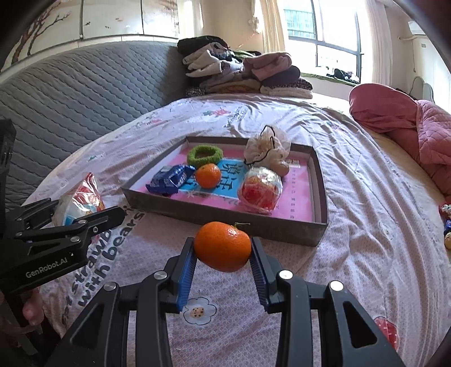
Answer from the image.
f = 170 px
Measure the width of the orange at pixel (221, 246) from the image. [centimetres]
3.6 centimetres or so.
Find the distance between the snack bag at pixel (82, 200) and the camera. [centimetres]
Maybe 11.4 centimetres.
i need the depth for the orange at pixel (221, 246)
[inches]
3.9 inches.
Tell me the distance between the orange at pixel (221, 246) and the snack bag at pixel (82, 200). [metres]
Around 0.126 metres, point to point.
